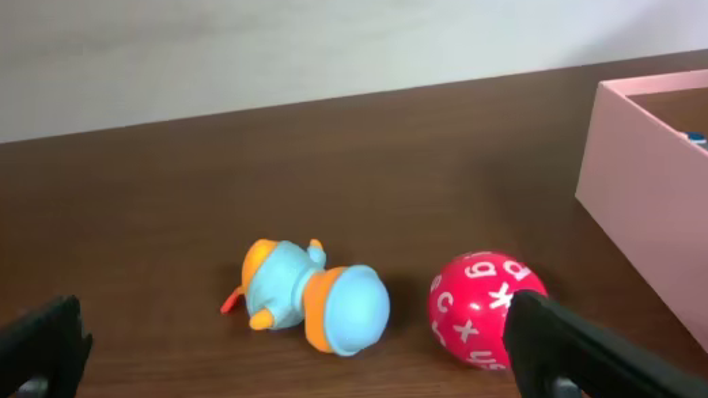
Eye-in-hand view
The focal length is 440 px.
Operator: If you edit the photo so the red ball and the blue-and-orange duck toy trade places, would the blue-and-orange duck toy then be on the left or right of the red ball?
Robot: right
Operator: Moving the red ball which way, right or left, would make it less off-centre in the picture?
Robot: left
